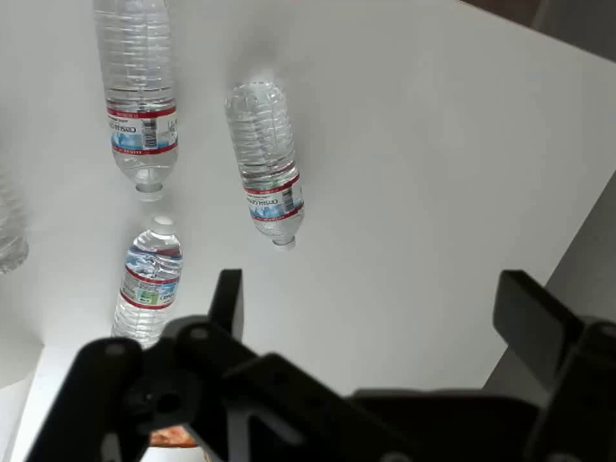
Figure out whether the tabletop at column 414, row 160 or pixel column 79, row 374 is nearer the camera. pixel column 79, row 374
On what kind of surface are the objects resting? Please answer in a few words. A smooth white surface
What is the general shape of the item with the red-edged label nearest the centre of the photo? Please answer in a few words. Cylindrical with a tapered neck
Estimate the camera's range to pixel column 568, row 435. In cm, please. Leave out the unit. 7.6
Roughly how far is pixel column 344, row 154 from the tabletop at column 414, row 160 in the actual scene in cm? Leave out the unit. 9.9
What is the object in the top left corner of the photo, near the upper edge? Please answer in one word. Bottle
